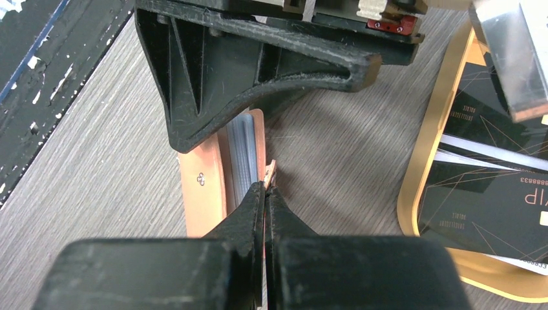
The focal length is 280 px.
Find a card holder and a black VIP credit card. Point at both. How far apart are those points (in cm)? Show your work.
Card holder: pixel (210, 180), depth ≈ 16.5 cm
Black VIP credit card: pixel (484, 203), depth ≈ 17.6 cm
Offset across the image ≈ 17.3 cm
Depth offset = 17.6 − 16.5 = 1.1 cm
Straight-line distance = √(offset across the image² + depth offset²) = √(17.3² + 1.1²) = 17.3 cm
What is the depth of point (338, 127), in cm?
22.0
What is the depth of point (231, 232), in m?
0.09
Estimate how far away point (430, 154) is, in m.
0.17
